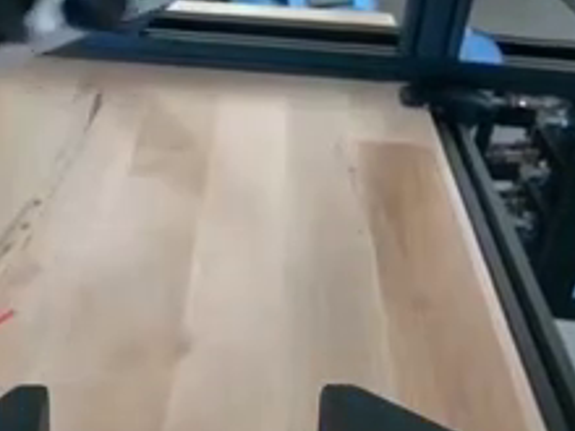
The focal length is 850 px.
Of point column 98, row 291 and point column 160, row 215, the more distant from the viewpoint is point column 160, row 215.
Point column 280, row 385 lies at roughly 33.5 cm from the camera.
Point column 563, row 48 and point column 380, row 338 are 39.7 cm apart.
